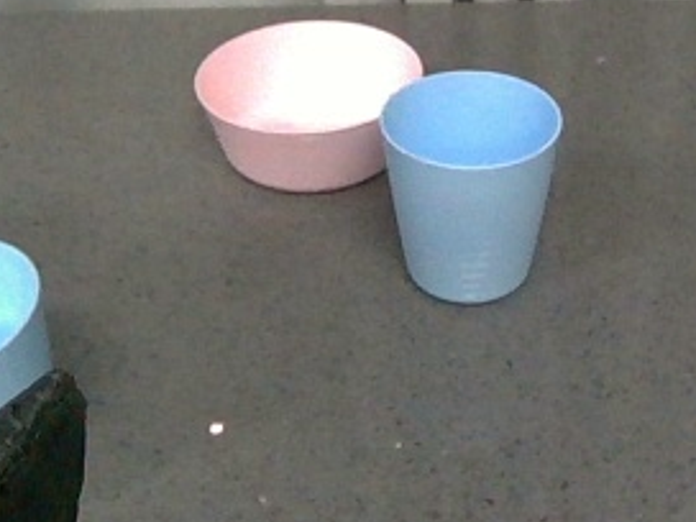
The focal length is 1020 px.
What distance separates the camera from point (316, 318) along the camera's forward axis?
45.3cm

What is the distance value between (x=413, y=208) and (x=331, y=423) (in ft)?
0.308

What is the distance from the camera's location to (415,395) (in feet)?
1.355

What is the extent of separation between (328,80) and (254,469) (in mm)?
269

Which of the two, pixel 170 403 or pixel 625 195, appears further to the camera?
pixel 625 195

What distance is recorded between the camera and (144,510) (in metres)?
0.377

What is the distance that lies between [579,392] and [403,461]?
0.257 ft

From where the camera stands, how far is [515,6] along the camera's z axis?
69.7cm

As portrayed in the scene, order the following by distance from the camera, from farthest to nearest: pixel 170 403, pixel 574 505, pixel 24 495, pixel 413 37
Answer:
1. pixel 413 37
2. pixel 170 403
3. pixel 574 505
4. pixel 24 495

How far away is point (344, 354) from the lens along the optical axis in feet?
1.425

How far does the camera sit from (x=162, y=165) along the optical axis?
559mm

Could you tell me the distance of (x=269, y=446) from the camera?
0.397 m

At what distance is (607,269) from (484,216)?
0.280 ft

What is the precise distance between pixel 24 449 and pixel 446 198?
331 millimetres

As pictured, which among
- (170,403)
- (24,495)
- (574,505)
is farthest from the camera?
(170,403)

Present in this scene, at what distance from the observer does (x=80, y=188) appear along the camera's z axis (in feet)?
1.788

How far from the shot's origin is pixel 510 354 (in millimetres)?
428

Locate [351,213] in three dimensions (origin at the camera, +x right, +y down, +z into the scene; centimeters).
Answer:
(0.2, -2.4, 51.2)

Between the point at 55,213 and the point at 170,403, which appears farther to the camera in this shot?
the point at 55,213

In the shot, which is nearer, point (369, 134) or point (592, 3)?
point (369, 134)

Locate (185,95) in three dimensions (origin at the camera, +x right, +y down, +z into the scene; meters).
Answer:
(-0.097, -0.100, 0.617)

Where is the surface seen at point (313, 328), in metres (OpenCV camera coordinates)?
(-0.014, 0.029, 0.447)

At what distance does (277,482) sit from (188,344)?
0.087 m
